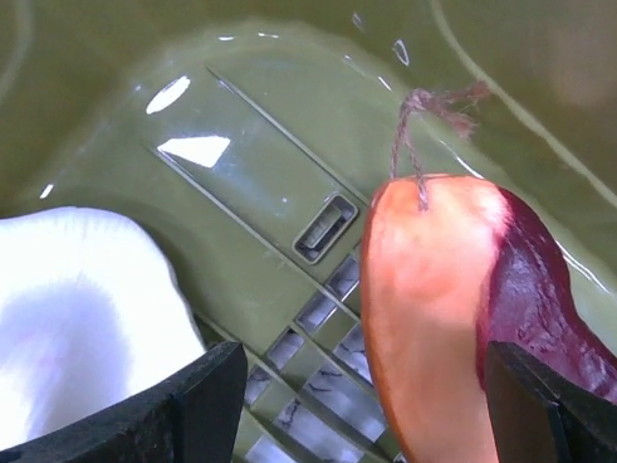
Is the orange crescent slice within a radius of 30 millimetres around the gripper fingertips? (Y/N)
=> Y
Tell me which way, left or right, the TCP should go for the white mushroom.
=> left
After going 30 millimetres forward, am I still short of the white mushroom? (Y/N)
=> N
